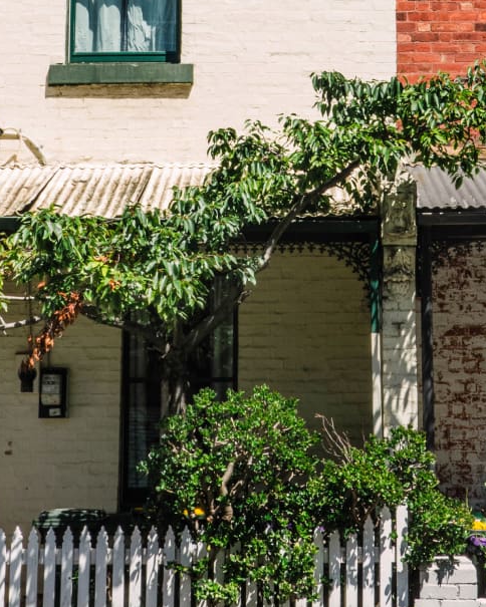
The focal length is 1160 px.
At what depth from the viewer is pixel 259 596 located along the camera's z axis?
733 centimetres

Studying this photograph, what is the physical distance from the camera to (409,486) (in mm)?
7291

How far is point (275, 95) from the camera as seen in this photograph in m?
9.33

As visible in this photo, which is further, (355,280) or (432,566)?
(355,280)

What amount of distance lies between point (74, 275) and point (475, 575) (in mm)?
3005

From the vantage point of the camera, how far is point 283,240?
8.15 metres

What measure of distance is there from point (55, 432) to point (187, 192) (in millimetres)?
3143

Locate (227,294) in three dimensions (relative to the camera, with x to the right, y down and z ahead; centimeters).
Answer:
(-10, -6, 791)

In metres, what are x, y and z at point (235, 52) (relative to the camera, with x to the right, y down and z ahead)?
(-0.07, -2.05, 9.37)

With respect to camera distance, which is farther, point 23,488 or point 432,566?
point 23,488

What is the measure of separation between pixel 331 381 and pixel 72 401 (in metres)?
2.13

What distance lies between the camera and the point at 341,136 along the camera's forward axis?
7404 mm

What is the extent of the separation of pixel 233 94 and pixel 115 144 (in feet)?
3.39

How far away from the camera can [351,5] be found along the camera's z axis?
30.6 feet

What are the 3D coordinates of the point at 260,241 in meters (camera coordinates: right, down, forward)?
(0.12, -0.43, 8.12)

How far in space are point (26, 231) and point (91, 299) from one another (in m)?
0.58

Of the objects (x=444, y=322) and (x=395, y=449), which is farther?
(x=444, y=322)

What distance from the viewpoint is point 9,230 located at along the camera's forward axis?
8046 mm

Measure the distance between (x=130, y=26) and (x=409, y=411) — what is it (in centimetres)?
399

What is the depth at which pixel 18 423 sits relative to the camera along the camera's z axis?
979 centimetres

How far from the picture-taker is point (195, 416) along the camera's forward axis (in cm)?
718
